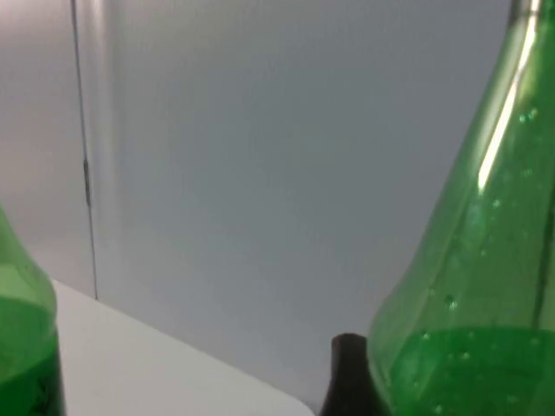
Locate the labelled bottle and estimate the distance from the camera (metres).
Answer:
[22,351], 0.569 metres

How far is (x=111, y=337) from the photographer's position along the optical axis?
0.47 m

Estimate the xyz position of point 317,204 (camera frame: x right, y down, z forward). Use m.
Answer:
(0.024, -0.002, 0.330)

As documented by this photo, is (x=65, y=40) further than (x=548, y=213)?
Yes

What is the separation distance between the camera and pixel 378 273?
310 mm

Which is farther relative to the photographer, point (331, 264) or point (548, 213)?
point (331, 264)

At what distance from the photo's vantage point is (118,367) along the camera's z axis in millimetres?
420

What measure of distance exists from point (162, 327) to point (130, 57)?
22.6 cm

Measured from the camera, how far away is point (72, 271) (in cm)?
55.8

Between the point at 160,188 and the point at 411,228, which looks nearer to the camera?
the point at 411,228

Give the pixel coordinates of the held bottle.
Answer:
(474, 333)

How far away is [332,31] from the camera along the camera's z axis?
11.86 inches

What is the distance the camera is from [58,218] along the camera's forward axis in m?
0.55

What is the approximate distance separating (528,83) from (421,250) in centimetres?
9.6

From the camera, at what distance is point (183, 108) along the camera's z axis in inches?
15.58

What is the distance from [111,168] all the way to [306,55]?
23.1cm

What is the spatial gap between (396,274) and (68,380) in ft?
0.86

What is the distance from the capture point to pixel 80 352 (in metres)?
0.44

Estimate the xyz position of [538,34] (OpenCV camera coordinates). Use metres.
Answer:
(0.111, -0.074, 0.234)
